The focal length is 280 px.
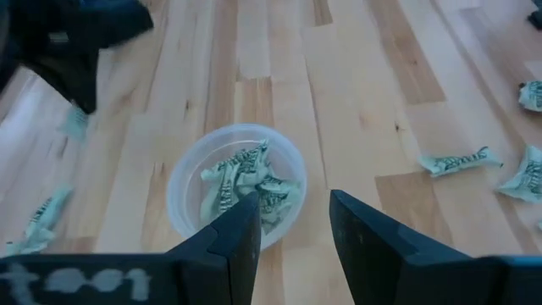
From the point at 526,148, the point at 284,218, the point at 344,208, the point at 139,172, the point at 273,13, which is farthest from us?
the point at 273,13

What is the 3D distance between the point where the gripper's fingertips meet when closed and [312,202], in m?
0.138

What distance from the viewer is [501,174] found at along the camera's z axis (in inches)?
9.07

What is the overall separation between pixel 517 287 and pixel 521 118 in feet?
0.980

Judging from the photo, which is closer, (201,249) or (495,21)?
(201,249)

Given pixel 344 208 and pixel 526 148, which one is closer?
pixel 344 208

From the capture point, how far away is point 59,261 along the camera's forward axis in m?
0.035

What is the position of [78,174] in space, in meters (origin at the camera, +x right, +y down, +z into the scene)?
(-0.217, 0.021, 0.303)

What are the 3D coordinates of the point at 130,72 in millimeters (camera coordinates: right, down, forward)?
(-199, -116, 381)

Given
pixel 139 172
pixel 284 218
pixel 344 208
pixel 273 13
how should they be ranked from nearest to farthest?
1. pixel 344 208
2. pixel 284 218
3. pixel 139 172
4. pixel 273 13

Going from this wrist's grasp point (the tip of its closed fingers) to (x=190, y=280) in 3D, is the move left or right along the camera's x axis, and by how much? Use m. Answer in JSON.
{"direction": "left", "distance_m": 0.021}

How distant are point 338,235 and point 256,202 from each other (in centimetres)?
3.1

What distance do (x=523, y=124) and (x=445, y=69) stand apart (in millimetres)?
92

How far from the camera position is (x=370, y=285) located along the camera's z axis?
0.074 metres

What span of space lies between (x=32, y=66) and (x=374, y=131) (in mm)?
326

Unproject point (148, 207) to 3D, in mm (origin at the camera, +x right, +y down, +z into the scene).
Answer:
(-121, 51, 267)

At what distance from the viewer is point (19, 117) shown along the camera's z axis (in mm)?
369

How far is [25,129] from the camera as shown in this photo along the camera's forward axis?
13.96 inches

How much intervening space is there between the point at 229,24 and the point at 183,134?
198 mm

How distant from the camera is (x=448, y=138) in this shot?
0.255 m

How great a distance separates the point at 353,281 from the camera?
0.084 metres

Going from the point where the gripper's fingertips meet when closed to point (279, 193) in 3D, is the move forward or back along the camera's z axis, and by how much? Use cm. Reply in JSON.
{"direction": "forward", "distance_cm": 8.4}

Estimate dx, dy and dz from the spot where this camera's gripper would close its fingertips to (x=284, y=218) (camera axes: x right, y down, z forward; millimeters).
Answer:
(-3, 23, 75)

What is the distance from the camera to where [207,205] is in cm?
20.5

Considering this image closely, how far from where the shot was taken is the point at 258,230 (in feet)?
0.307

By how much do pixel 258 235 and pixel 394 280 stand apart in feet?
0.151
